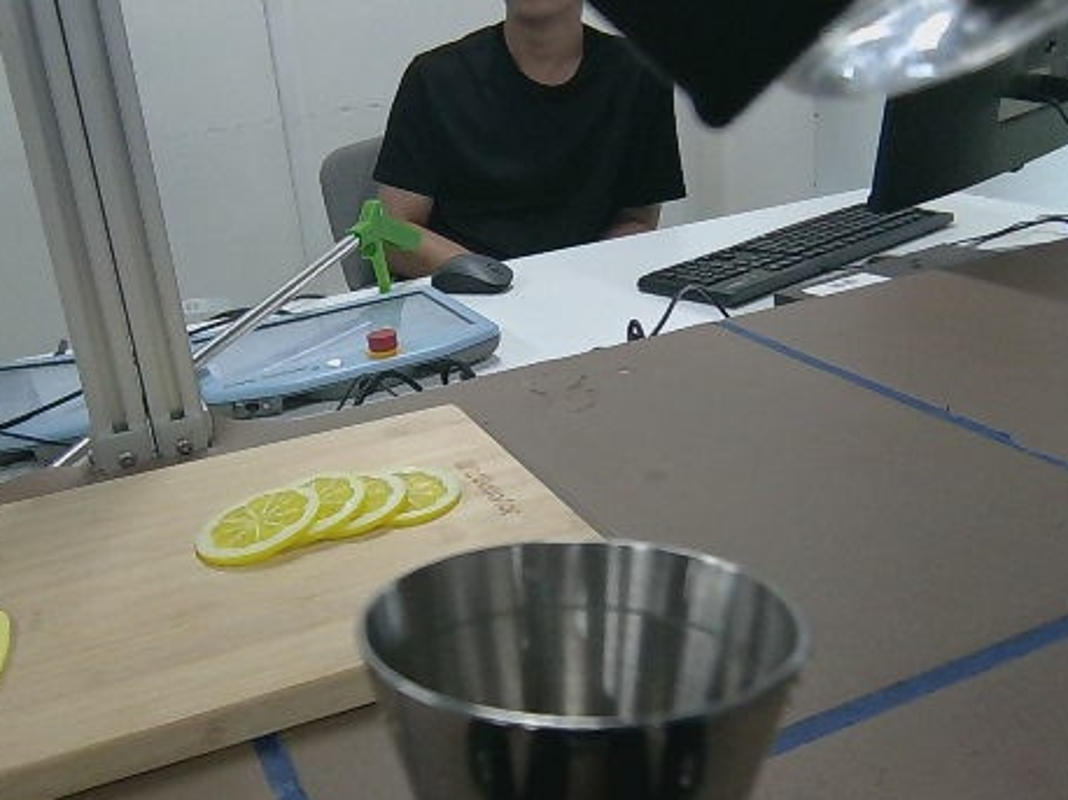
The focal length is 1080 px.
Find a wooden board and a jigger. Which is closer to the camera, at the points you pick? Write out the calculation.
Wooden board: at (152, 656), depth ~ 41.4 cm
Jigger: at (584, 696), depth ~ 14.3 cm
Comparison: 14.3 < 41.4
Closer: jigger
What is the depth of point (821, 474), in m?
0.54
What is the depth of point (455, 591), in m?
0.14
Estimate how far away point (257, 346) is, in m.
1.10
